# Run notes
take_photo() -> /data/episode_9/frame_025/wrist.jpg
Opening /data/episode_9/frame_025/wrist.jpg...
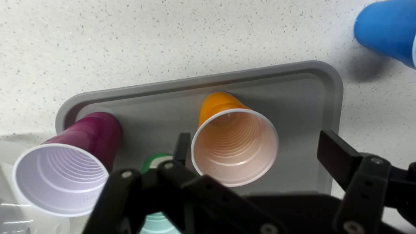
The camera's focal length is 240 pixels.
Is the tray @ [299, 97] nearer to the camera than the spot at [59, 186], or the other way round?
The spot at [59, 186]
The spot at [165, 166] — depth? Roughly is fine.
11 cm
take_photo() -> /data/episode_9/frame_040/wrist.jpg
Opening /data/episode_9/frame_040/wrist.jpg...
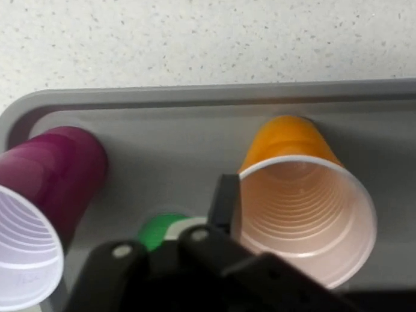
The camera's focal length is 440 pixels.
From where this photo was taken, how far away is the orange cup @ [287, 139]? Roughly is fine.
27 cm
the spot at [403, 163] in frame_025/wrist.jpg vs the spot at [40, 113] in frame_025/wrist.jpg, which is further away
The spot at [403, 163] in frame_025/wrist.jpg
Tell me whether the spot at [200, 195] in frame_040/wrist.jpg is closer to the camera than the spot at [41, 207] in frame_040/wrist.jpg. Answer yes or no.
No
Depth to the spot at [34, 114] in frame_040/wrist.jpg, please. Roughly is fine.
36 cm
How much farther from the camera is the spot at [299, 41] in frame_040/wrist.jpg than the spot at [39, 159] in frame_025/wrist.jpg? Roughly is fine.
5 cm
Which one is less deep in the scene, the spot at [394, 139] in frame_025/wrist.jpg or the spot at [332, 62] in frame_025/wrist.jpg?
The spot at [332, 62] in frame_025/wrist.jpg
